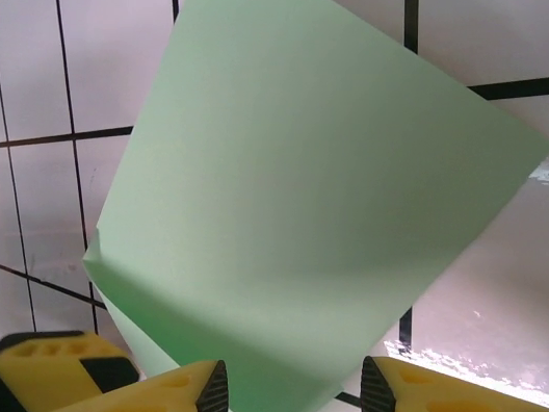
In this camera frame, is the mint-green paper at (308,172) above or below where the gripper is pointing, i.e. should it move up or down?
=> up
After a 5 inches push forward along its pointing axis, is the end effector still shy of the mint-green paper at (308,172)? (Y/N)
=> N
